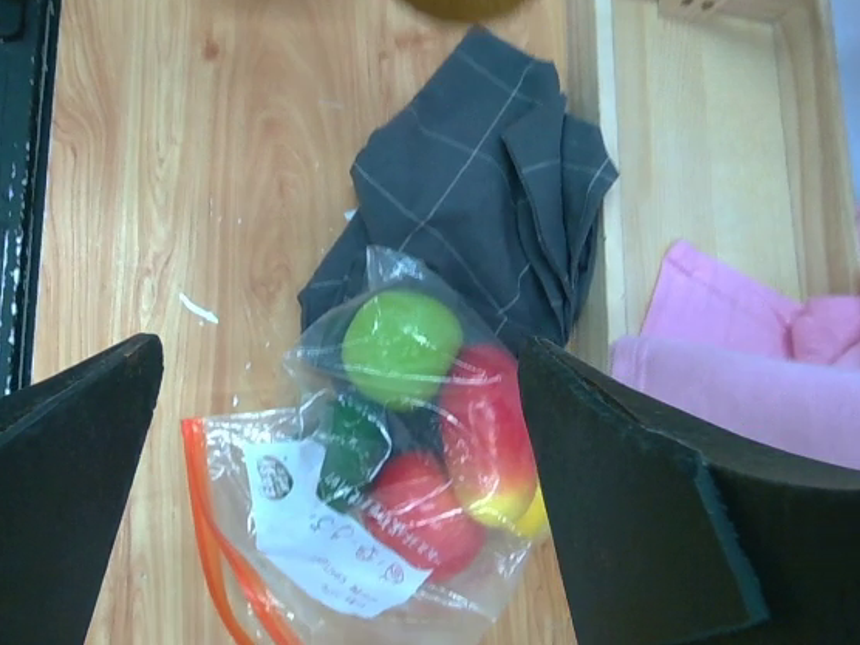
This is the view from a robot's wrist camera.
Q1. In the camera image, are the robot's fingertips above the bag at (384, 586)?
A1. Yes.

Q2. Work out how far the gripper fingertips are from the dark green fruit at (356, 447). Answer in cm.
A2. roughly 20.3 centimeters

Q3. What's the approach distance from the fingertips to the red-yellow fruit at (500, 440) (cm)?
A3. I'd say 7.0 centimeters.

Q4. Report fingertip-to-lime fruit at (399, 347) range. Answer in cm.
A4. 22.6 centimeters, roughly.

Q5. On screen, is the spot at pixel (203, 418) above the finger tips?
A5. No.

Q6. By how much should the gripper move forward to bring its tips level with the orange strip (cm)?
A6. Approx. 2.5 centimeters.

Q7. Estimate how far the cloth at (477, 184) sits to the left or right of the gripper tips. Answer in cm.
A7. From here, 9.2 centimeters to the right.

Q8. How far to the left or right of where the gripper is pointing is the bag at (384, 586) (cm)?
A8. Probably 1.8 centimeters to the right.

